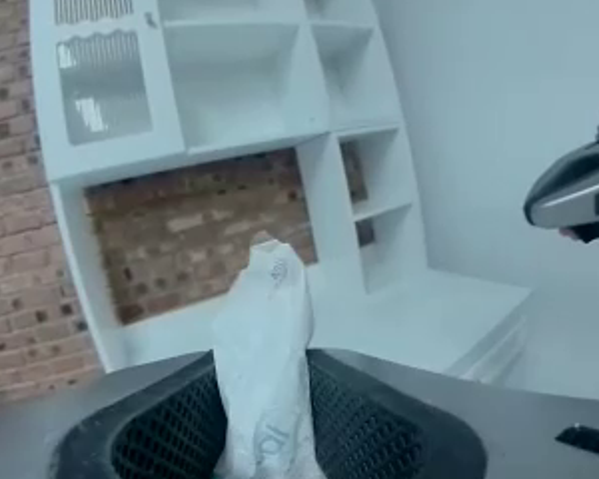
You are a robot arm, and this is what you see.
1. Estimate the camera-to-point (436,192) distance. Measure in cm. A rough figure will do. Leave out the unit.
120
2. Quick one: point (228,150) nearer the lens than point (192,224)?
yes
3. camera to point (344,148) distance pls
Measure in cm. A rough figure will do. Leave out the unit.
114
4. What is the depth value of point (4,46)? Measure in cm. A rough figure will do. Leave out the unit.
55
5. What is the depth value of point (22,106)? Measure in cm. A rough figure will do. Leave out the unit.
62
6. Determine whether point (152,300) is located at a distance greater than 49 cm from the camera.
yes
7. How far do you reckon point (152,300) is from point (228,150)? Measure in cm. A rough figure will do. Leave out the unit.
54
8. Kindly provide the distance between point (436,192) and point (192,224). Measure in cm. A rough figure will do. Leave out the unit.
96
